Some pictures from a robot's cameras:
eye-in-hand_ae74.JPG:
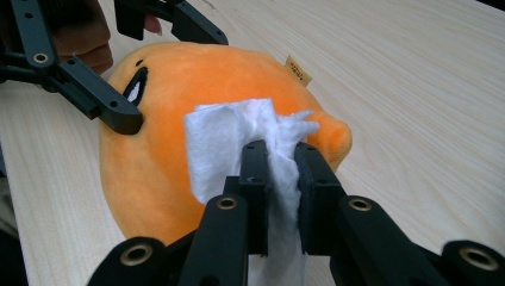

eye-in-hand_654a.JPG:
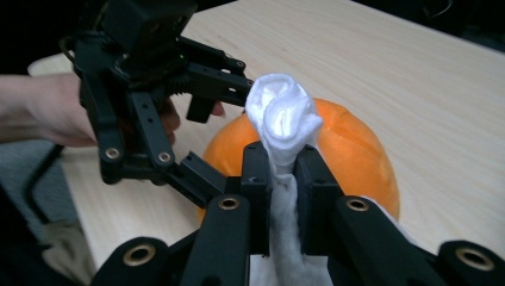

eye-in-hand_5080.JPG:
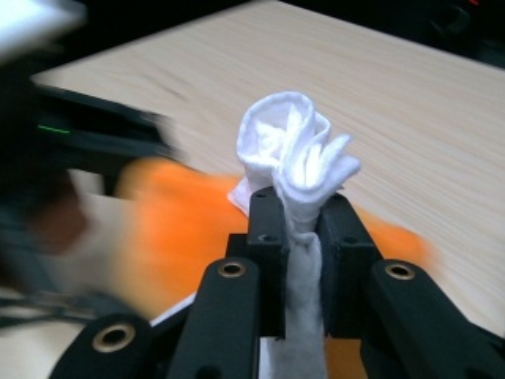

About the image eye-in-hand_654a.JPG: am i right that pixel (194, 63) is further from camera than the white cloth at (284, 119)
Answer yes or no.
Yes.
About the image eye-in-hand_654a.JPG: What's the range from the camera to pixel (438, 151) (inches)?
10.8 inches.
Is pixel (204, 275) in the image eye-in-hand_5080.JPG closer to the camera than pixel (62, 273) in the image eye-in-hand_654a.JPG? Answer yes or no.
Yes.
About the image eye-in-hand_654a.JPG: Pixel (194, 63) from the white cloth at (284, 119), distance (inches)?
4.2 inches.
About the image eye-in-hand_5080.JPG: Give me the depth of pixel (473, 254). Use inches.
9.7 inches.
